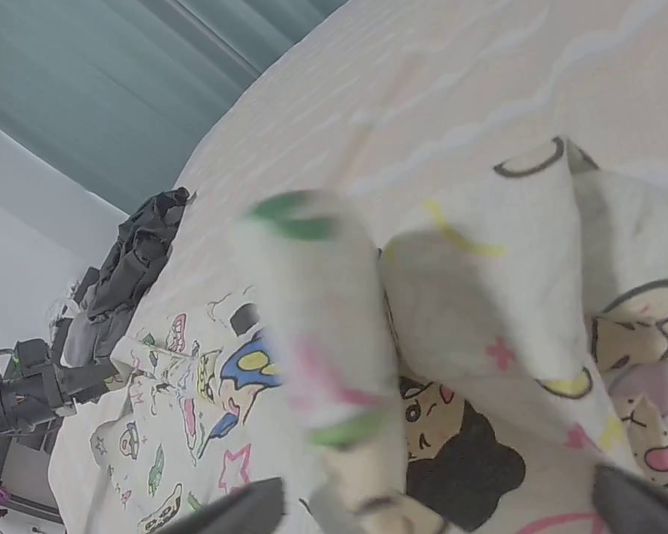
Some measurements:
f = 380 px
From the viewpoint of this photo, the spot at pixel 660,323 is 2.8 inches away.
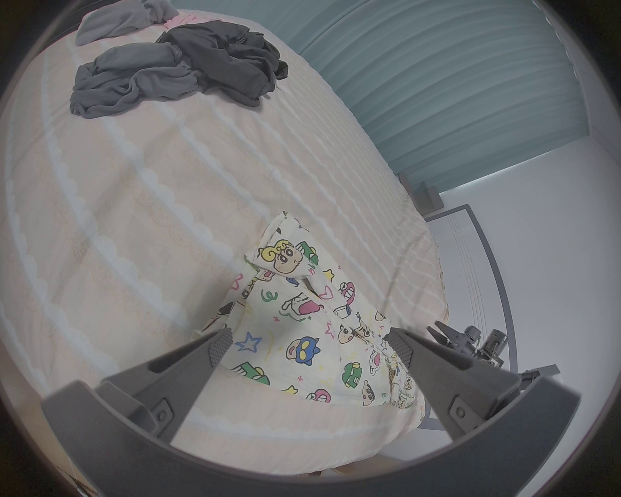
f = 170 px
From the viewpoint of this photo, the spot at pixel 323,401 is 7.2 inches away.
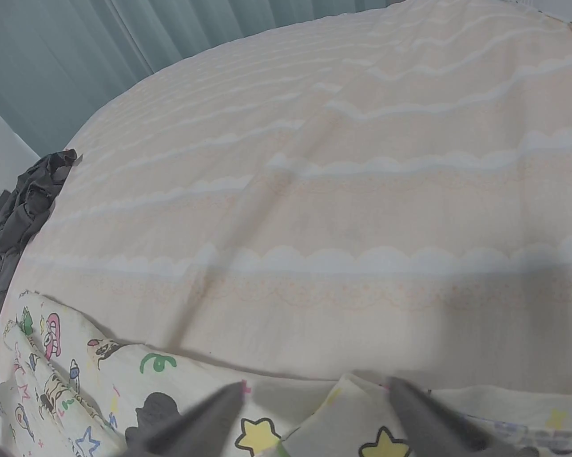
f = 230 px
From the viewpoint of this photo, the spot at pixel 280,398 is 3.5 inches away.
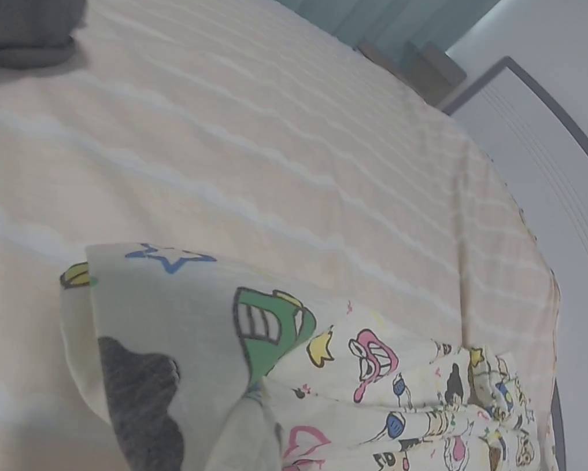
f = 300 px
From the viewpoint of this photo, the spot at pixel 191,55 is 12.0 inches away.
